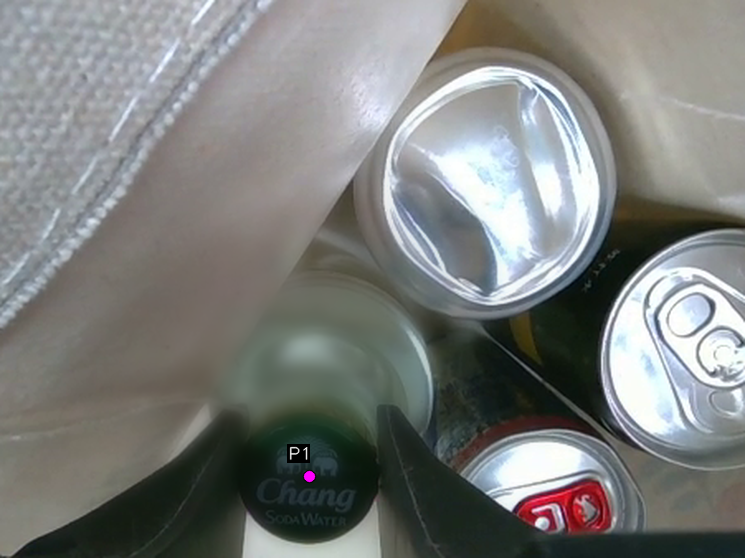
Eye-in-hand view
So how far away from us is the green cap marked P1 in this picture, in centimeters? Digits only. 12.3
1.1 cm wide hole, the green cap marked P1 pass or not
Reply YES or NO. NO.
